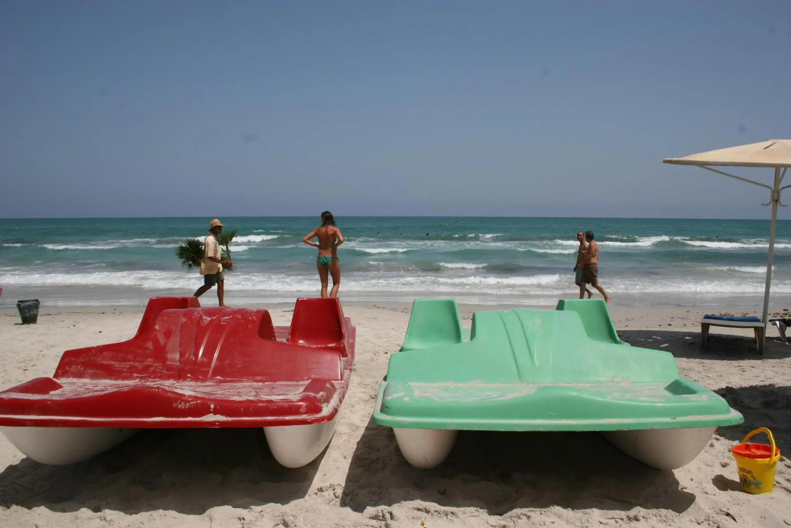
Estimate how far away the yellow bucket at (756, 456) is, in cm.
314.8
